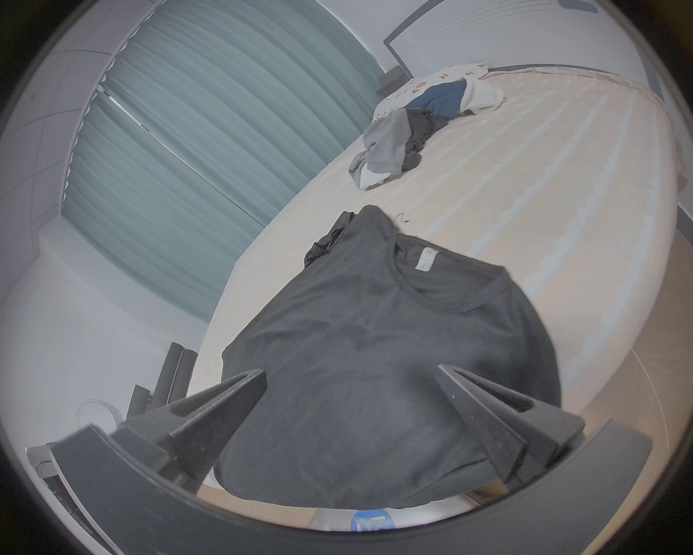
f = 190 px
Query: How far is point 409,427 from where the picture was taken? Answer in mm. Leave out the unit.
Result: 133
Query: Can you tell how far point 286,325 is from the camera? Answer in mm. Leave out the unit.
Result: 346
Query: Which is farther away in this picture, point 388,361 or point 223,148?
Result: point 223,148
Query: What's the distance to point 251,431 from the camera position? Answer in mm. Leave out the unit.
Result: 243
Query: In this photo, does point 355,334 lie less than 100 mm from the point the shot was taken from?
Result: no
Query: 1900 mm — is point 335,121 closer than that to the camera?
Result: yes
